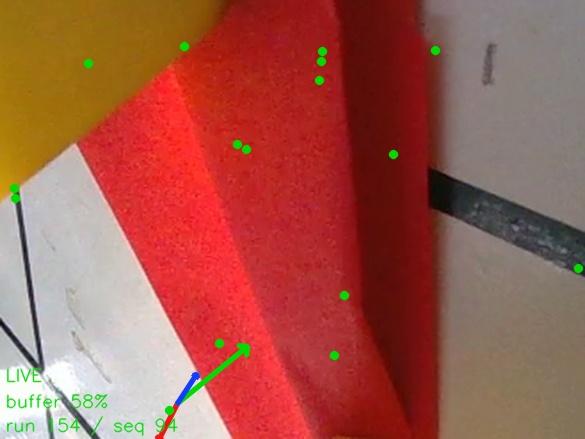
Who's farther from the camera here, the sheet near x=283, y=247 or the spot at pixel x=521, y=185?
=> The sheet near x=283, y=247
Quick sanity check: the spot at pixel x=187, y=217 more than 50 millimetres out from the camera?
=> Yes
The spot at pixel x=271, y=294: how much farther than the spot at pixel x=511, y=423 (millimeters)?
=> 22 millimetres
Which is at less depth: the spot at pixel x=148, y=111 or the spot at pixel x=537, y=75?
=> The spot at pixel x=537, y=75
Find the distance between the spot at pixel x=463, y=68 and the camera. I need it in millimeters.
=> 63 millimetres
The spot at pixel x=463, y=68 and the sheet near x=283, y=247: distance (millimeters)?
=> 33 millimetres
